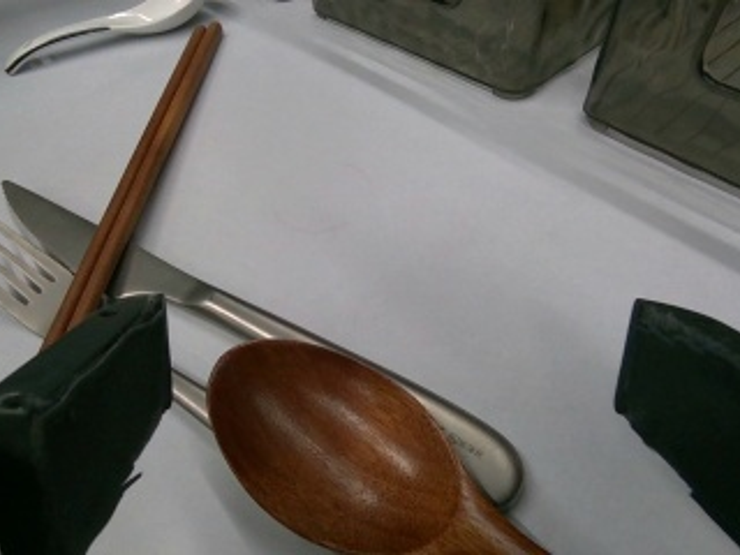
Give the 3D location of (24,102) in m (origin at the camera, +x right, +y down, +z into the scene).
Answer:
(-0.193, -0.097, 0.267)

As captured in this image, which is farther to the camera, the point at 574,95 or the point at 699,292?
the point at 574,95

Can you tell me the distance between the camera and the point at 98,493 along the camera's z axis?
6.5 centimetres

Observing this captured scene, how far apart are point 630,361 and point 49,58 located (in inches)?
13.92

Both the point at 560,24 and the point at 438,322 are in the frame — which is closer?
the point at 438,322

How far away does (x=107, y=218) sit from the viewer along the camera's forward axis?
182mm

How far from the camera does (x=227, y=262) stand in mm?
178

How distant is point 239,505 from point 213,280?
0.077 m

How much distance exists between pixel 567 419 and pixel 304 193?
122 mm

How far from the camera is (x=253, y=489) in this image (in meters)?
0.113

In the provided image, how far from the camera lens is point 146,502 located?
0.128m

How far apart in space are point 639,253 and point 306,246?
0.110 m

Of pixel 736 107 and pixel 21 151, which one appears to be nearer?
pixel 736 107

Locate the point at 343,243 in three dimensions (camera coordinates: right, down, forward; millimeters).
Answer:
(-10, -12, 178)

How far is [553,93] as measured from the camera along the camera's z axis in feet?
0.723

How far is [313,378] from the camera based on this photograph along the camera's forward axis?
4.85 inches

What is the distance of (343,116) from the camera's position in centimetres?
22.6
